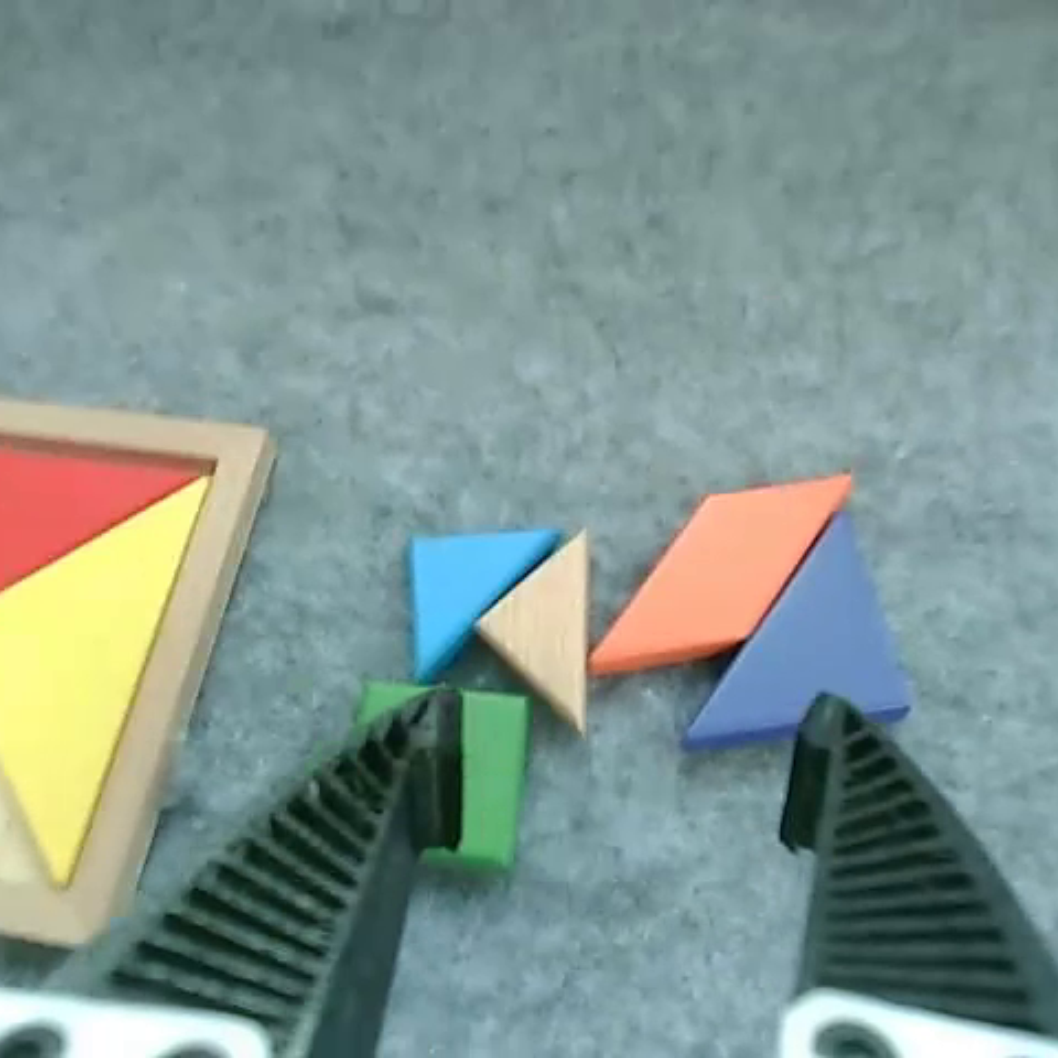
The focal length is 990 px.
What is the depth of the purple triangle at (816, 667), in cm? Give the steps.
True span ~ 3.2 cm
Endpoints: (759, 626), (891, 722)
Span in the image = sqrt((891 - 759)**2 + (722 - 626)**2) = 163 px
Distance from the camera = focal length * true span / span in the image = 990 * 3.2 / 163 = 19.4 cm
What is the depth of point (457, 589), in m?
0.217
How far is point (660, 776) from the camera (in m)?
0.204
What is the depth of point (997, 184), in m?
0.273
